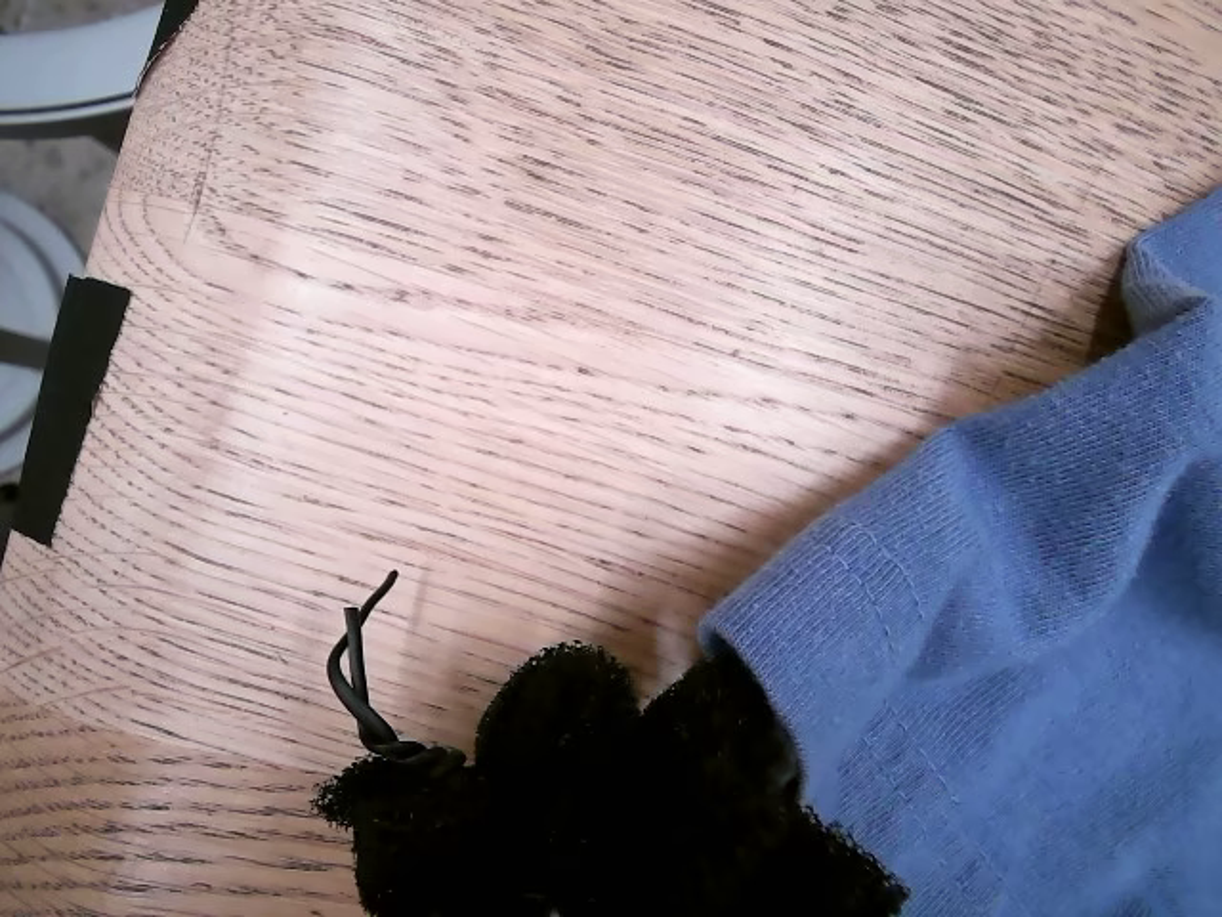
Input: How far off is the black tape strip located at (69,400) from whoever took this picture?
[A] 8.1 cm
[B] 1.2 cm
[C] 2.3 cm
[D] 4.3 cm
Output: A
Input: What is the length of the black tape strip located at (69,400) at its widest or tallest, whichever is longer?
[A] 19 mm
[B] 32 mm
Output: B
